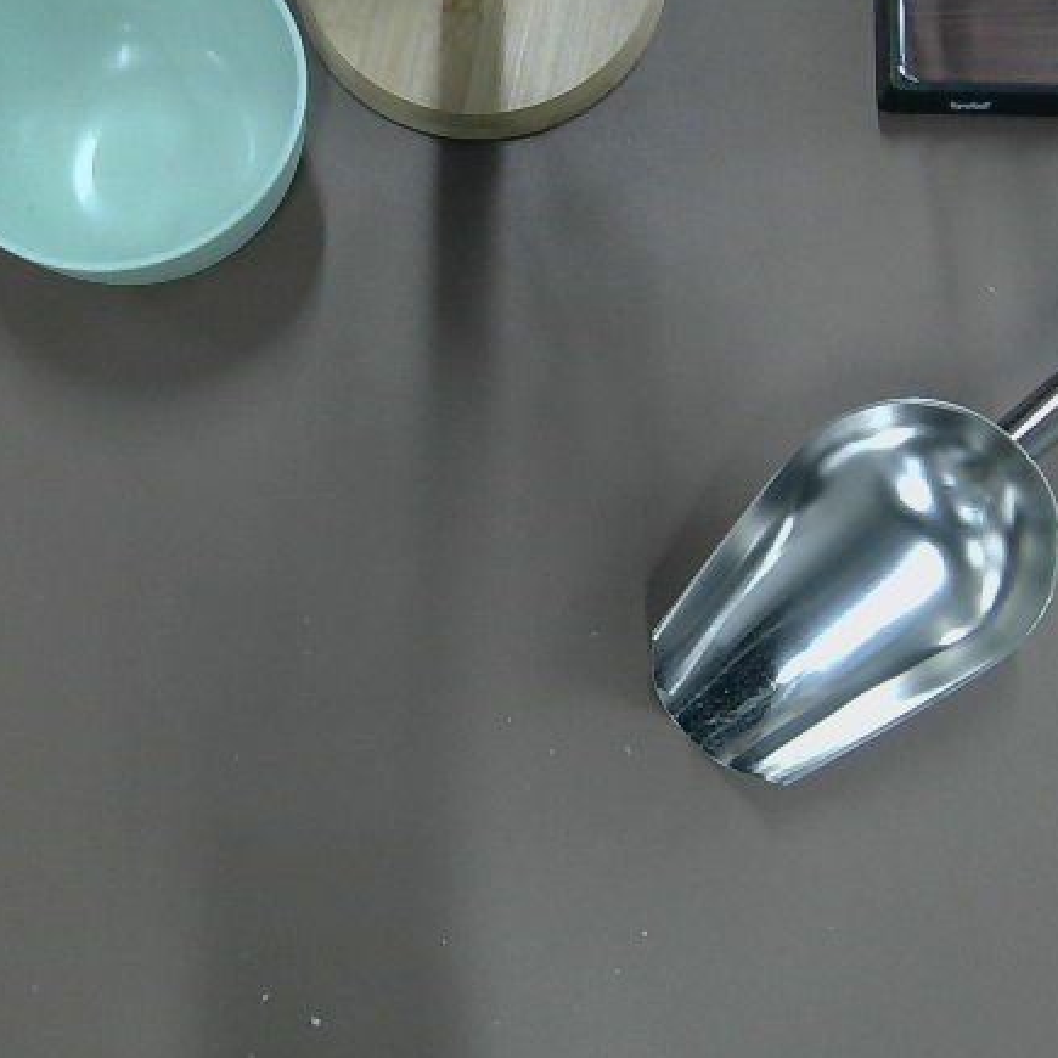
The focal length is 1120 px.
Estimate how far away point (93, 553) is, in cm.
42.1
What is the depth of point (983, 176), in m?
0.448
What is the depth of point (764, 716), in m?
0.393
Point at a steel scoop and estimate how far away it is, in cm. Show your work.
Pixel: (871, 580)
Opposite edges: (894, 399), (1032, 632)
Size in the image = √((1032 - 894)² + (632 - 399)²) = 271 px
Physical size ≈ 9.1 cm
Depth = focal length × physical size / size in the image = 1120 × 9.1 / 271 = 37.6 cm
